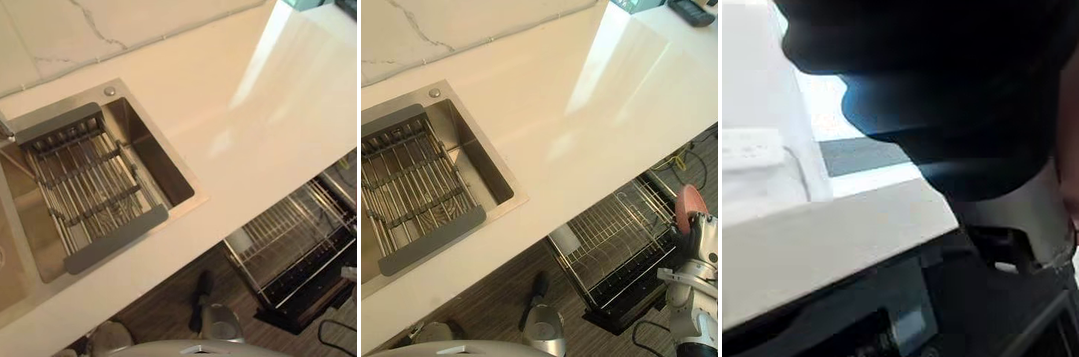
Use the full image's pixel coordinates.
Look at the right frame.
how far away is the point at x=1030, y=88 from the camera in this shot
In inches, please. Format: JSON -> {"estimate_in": 2.5}
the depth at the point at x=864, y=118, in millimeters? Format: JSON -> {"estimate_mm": 71}
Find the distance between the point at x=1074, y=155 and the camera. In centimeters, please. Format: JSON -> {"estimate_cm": 9.1}
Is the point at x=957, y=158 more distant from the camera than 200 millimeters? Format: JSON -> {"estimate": false}
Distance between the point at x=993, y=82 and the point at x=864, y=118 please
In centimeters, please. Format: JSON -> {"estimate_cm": 2.3}
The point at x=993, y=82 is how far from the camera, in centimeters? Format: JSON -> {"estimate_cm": 6.0}
